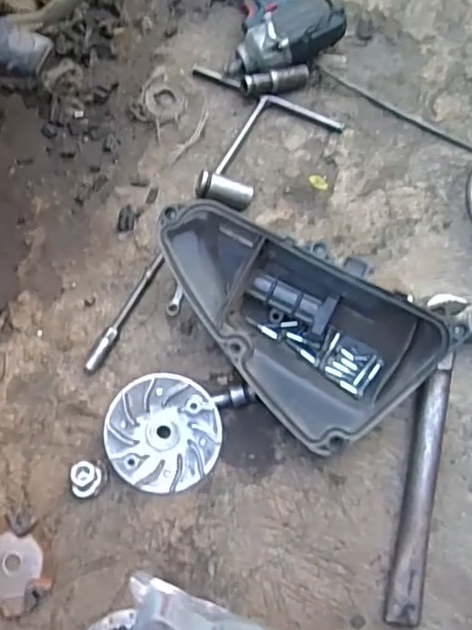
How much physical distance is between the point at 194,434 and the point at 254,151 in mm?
323

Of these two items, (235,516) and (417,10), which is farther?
(417,10)

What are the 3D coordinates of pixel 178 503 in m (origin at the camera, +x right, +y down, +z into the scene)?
(-0.055, 0.179, 0.595)

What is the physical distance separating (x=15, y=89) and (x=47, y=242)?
203 millimetres

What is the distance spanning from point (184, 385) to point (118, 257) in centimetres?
16.7

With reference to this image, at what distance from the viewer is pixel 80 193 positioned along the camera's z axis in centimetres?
69.3

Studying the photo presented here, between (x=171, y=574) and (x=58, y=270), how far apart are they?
32.8 centimetres

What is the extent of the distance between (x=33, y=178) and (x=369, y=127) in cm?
39.1

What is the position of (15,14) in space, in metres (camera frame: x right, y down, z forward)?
(-0.236, -0.321, 0.639)

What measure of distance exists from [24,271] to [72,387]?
0.464 feet

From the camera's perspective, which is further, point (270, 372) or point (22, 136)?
point (22, 136)

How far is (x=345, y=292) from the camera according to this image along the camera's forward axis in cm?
62.1

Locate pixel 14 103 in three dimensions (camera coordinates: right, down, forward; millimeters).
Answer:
(-265, -253, 718)

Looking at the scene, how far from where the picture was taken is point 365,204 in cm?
68.4

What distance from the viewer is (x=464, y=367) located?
2.094 ft

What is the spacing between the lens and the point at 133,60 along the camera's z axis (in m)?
0.742

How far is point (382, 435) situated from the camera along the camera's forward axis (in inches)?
24.61

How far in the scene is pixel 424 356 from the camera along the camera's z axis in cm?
58.9

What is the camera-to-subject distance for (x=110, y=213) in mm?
686

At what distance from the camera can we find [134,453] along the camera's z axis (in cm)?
59.5
